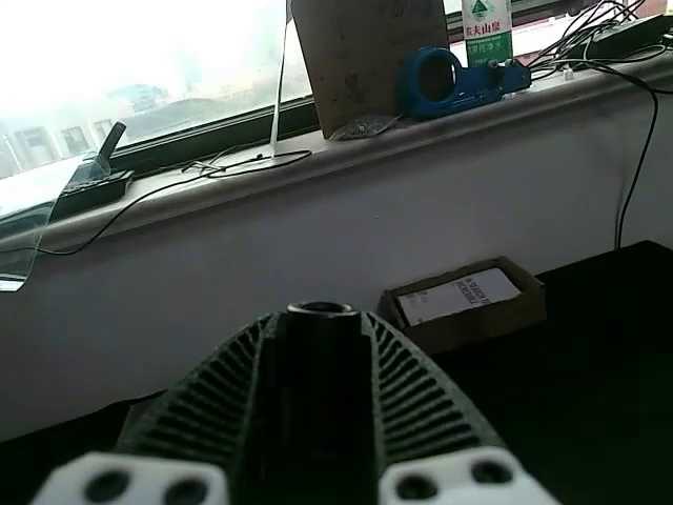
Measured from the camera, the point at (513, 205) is 66.3 cm away.
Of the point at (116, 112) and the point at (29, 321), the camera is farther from the point at (116, 112).
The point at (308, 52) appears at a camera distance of 58.1 cm.
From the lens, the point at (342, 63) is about 59.5 cm away.
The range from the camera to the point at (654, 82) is 63.1 cm.
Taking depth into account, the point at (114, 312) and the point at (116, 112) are 43.2 cm apart.
